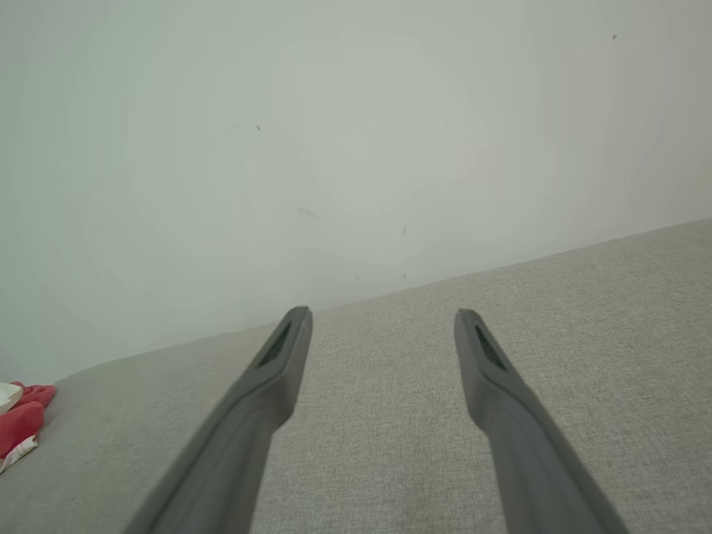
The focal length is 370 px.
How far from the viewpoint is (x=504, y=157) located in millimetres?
566

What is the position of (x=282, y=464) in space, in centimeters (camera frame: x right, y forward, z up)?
(-5.0, 25.1, -13.5)

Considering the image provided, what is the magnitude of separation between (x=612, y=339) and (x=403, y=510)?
0.184 m

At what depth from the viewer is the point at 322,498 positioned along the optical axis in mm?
219

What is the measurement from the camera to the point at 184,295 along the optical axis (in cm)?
80.5

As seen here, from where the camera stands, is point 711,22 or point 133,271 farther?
point 133,271

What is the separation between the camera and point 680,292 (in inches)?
10.36

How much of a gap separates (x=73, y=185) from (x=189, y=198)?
23.9 cm

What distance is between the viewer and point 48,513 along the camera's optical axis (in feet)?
0.958

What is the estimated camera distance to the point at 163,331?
86.3cm

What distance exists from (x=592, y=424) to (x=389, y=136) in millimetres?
498

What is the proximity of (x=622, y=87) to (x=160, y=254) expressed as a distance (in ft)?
2.829

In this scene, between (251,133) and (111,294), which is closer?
(251,133)

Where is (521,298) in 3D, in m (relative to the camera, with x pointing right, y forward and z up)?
(0.153, 0.329, -0.030)

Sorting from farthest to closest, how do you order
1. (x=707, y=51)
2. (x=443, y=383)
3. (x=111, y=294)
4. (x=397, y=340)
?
(x=111, y=294) > (x=707, y=51) > (x=397, y=340) > (x=443, y=383)

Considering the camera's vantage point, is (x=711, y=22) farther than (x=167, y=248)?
No

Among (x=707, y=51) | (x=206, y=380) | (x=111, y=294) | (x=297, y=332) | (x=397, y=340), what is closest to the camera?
(x=297, y=332)

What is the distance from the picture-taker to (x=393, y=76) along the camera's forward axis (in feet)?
1.788

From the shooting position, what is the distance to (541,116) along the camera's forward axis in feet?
1.738

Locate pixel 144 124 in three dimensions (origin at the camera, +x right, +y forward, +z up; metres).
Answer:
(-0.363, 0.648, 0.246)

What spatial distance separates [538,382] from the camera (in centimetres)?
23.4

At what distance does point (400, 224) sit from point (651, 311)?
1.422 ft

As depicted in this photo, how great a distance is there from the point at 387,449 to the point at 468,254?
479 millimetres
